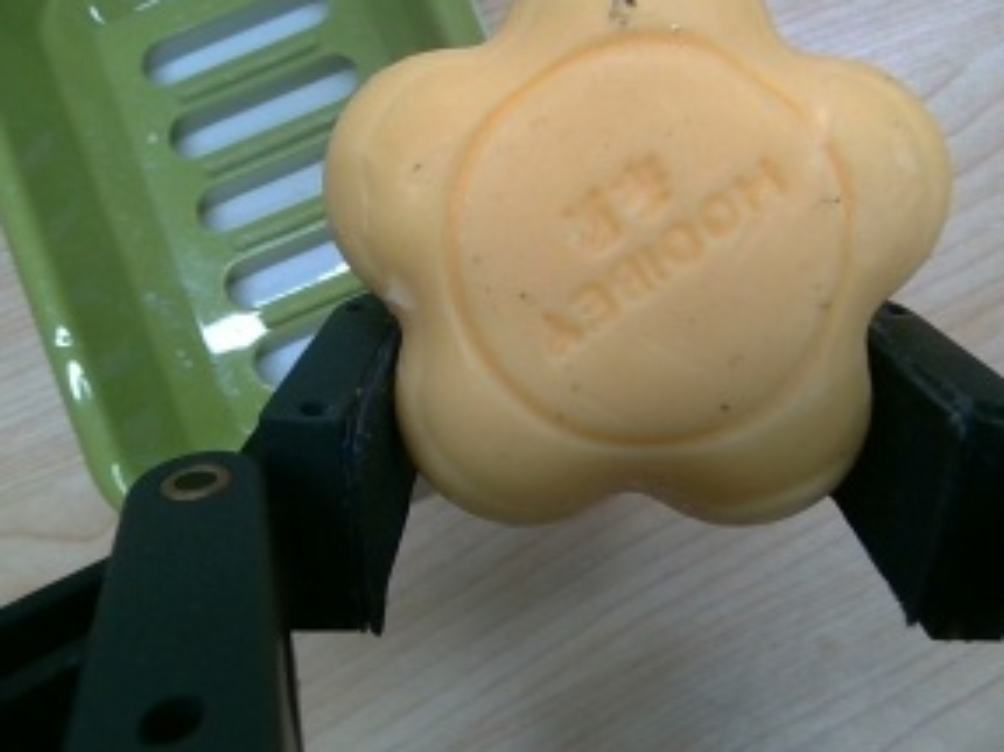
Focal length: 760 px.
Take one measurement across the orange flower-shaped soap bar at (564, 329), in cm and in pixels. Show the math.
True size ≈ 4.9 cm
Opposite edges: (437, 488), (789, 48)
Size in the image = √((789 - 437)² + (488 - 48)²) = 563 px
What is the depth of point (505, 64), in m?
0.062
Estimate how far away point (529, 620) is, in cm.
16.2
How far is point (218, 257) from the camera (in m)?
0.163
